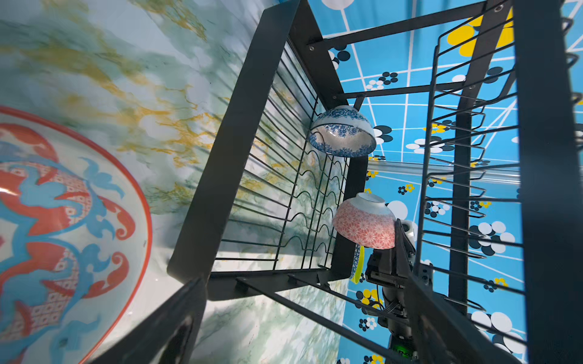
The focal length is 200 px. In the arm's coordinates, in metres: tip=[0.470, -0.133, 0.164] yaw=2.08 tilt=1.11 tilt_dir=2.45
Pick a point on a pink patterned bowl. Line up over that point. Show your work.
Pink patterned bowl: pixel (363, 220)
Where the gripper would land: (139, 226)
Gap right in the image: about 0.253 m
Gap up in the image: about -0.057 m, after correcting for the viewing angle (in raw pixels, the point is above the landing spot)
Image right, in the arm's axes = (cos(yaw), sin(yaw)) = (cos(2.08), sin(2.08)) = (-0.487, 0.873)
Image up, in the arm's axes = (-sin(yaw), cos(yaw)) = (-0.873, -0.487)
Move = gap right * image right + gap up * image up = 0.253 * (-0.487, 0.873) + (-0.057) * (-0.873, -0.487) = (-0.073, 0.249) m
New position = tip + move = (0.470, -0.133) + (-0.073, 0.249) = (0.397, 0.116) m
Length of the move = sqrt((-0.073)^2 + 0.249^2) = 0.259 m
Lined up already (within 0.02 m)? 0.259 >= 0.02, so no
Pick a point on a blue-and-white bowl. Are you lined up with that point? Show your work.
Blue-and-white bowl: pixel (341, 134)
Where the gripper would land: (139, 226)
Gap right in the image: about 0.298 m
Gap up in the image: about 0.075 m
Image right, in the arm's axes = (cos(yaw), sin(yaw)) = (cos(2.08), sin(2.08)) = (-0.487, 0.873)
Image up, in the arm's axes = (-sin(yaw), cos(yaw)) = (-0.873, -0.487)
Move = gap right * image right + gap up * image up = 0.298 * (-0.487, 0.873) + 0.075 * (-0.873, -0.487) = (-0.211, 0.224) m
New position = tip + move = (0.470, -0.133) + (-0.211, 0.224) = (0.259, 0.091) m
Length of the move = sqrt((-0.211)^2 + 0.224^2) = 0.308 m
Lined up (within 0.02 m)? 0.308 >= 0.02, so no
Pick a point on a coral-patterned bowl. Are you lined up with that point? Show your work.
Coral-patterned bowl: pixel (76, 224)
Where the gripper would land: (139, 226)
Gap right in the image: about -0.037 m
Gap up in the image: about 0.017 m
Image right, in the arm's axes = (cos(yaw), sin(yaw)) = (cos(2.08), sin(2.08)) = (-0.487, 0.873)
Image up, in the arm's axes = (-sin(yaw), cos(yaw)) = (-0.873, -0.487)
Move = gap right * image right + gap up * image up = -0.037 * (-0.487, 0.873) + 0.017 * (-0.873, -0.487) = (0.003, -0.041) m
New position = tip + move = (0.470, -0.133) + (0.003, -0.041) = (0.473, -0.174) m
Length of the move = sqrt(0.003^2 + (-0.041)^2) = 0.041 m
Lined up (within 0.02 m)? 0.041 >= 0.02, so no
